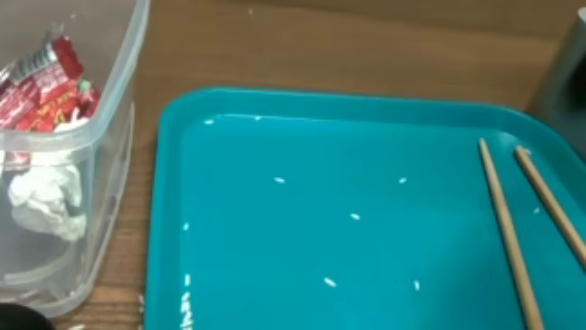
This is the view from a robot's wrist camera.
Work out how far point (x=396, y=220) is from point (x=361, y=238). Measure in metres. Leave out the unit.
0.031
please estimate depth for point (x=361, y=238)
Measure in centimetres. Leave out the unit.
34.7
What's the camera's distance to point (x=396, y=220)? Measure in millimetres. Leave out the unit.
365
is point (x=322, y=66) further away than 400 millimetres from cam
Yes.
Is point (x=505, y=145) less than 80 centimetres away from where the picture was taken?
Yes.
